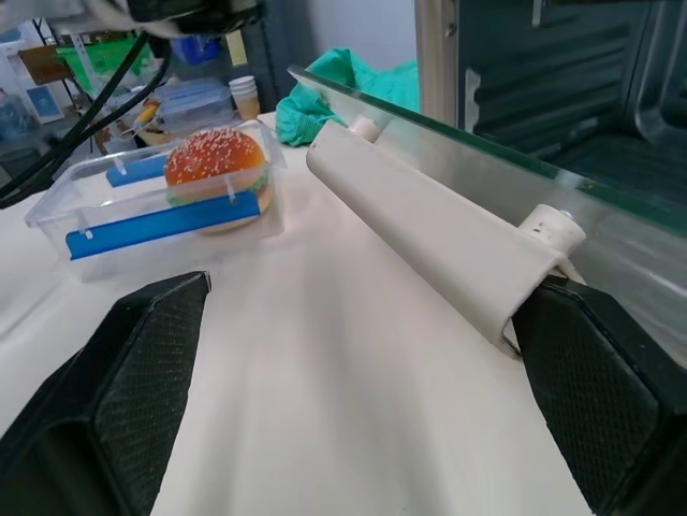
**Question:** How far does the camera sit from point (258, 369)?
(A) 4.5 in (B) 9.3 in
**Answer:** B

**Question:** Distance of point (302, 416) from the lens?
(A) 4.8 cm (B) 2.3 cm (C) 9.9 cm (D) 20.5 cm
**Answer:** D

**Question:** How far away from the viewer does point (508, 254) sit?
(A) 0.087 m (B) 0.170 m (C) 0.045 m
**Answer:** A

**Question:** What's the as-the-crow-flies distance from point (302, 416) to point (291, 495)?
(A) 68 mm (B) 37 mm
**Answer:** B

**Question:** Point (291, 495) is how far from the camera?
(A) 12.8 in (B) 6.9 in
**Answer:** B

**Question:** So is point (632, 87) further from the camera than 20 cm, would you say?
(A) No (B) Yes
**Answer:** B

